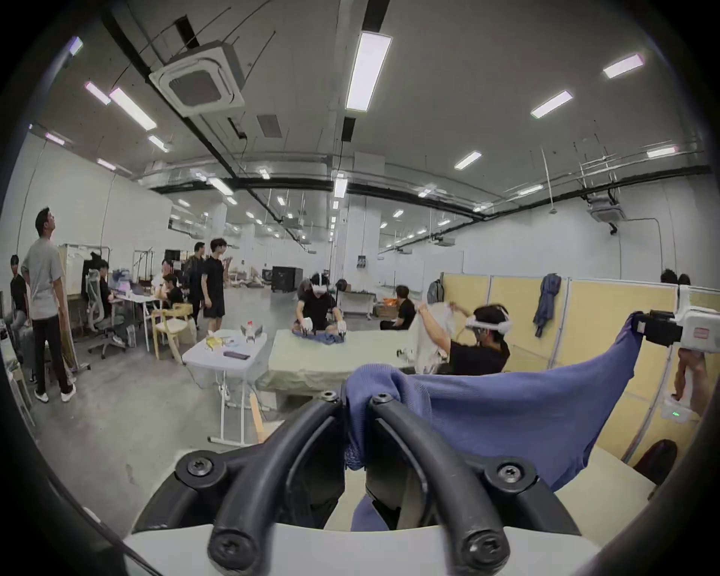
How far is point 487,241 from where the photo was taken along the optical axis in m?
8.123

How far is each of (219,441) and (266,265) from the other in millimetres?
7247

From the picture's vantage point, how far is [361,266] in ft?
20.498

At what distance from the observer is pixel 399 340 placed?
2501mm

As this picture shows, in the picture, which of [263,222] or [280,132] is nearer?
[280,132]

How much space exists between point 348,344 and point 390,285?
17.740 ft

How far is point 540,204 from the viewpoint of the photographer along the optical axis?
4.165 meters

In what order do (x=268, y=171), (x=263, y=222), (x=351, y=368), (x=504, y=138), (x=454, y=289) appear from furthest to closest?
(x=263, y=222) > (x=268, y=171) > (x=504, y=138) > (x=454, y=289) > (x=351, y=368)

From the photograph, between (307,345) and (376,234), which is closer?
(307,345)

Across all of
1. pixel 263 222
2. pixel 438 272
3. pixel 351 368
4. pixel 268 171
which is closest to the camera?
pixel 351 368

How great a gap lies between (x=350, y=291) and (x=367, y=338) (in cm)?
348.8

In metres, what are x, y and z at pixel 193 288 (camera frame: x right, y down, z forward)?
(-2.631, -0.011, 2.697)

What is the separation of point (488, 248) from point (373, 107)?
7187 mm

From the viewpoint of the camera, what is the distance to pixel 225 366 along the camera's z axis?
966 mm

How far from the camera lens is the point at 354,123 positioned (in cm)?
455.7

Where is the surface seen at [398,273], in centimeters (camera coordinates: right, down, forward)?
(136.0, -55.8, 746.9)

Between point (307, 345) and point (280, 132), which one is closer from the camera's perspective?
point (307, 345)

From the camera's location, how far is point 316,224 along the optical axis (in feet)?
25.661

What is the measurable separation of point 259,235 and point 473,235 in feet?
30.149

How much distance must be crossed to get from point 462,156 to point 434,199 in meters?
1.745

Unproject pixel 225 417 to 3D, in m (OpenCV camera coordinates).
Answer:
(-1.104, 1.060, 1.315)

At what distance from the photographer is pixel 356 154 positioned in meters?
5.952

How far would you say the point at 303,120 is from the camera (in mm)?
4309
